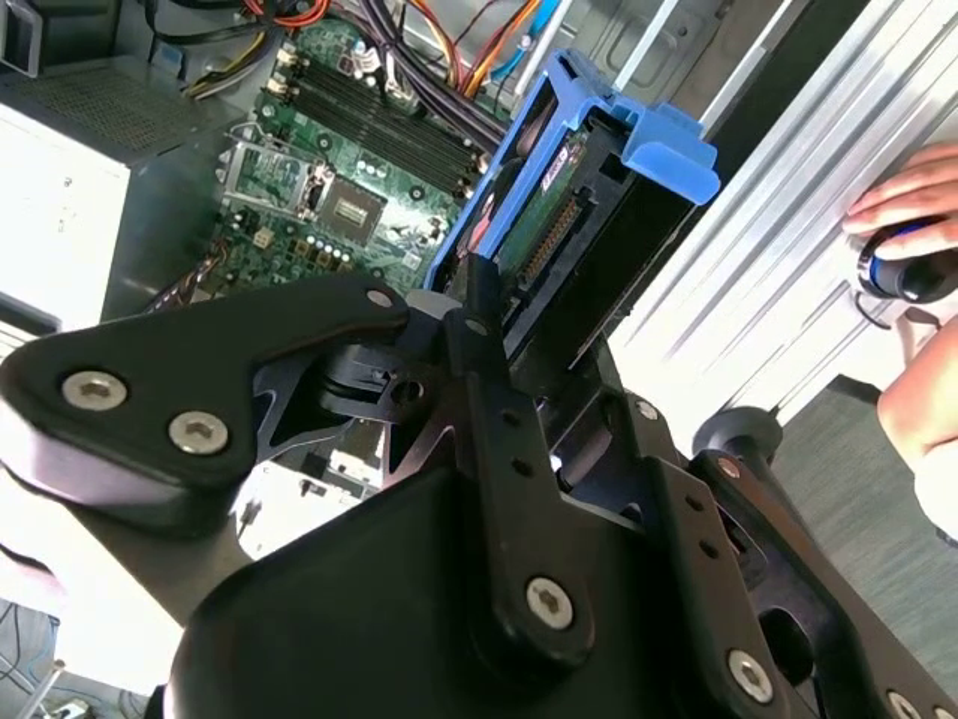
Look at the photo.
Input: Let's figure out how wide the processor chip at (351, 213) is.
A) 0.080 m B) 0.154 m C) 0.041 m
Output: C)
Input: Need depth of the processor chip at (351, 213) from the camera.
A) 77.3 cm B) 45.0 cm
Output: B)
